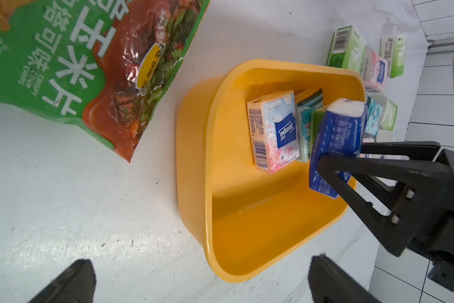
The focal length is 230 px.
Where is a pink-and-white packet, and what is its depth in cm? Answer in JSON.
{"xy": [274, 130], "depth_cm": 23.5}
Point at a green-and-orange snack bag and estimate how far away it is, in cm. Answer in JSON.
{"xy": [33, 37], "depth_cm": 10.6}
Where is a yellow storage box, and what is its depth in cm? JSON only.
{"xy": [246, 218], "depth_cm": 25.9}
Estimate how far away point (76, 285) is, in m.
0.08
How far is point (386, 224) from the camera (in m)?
0.16
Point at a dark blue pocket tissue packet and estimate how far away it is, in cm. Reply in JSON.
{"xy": [338, 133], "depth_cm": 19.4}
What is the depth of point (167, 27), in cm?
13.1
